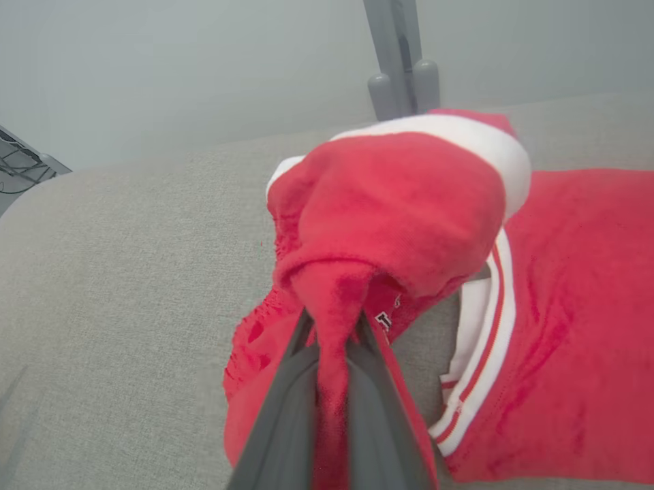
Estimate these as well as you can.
[INFO] depth to point (377, 19): 47 cm.
[INFO] range to point (522, 295): 18 cm.
[INFO] point (28, 201)/point (524, 128) farther from lens: Point (28, 201).
[INFO] depth to point (237, 54): 55 cm.
